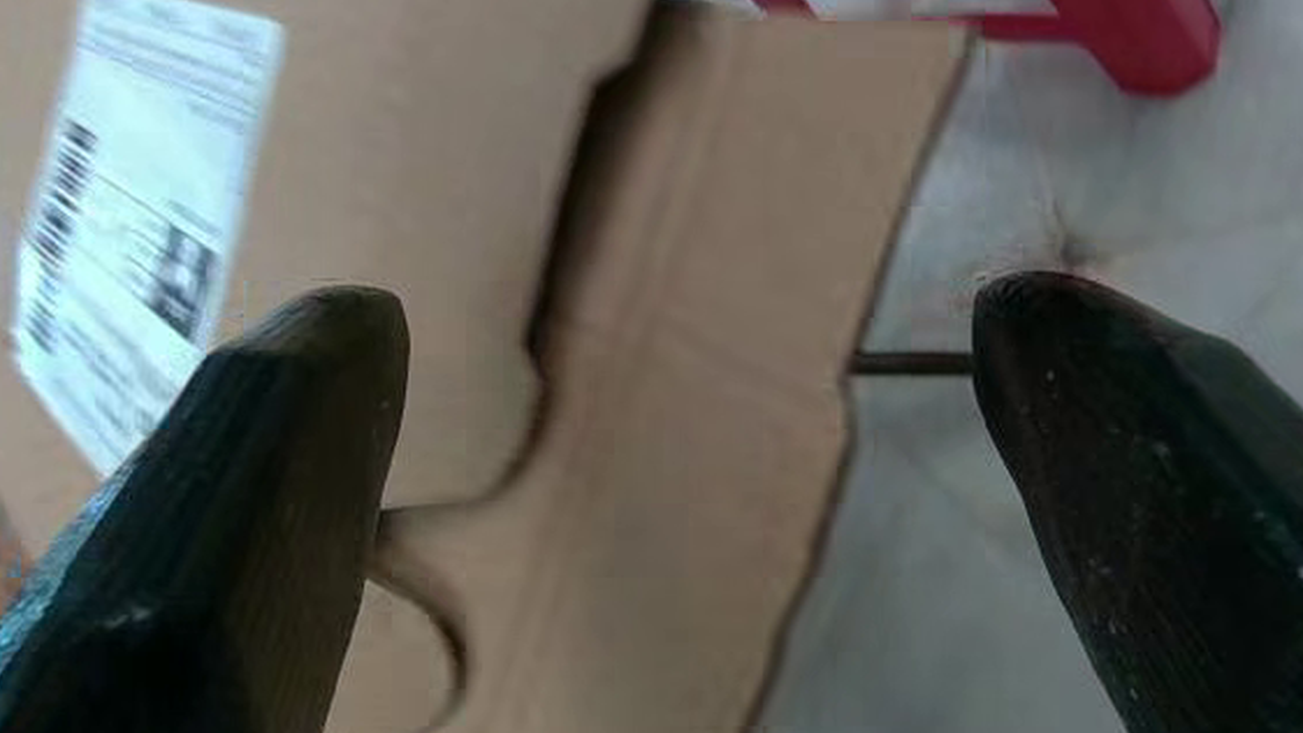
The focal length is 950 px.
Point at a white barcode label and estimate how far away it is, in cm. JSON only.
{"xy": [137, 207], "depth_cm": 17.8}
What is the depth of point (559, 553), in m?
0.119
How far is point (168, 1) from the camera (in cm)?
18.5
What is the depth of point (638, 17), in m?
0.113
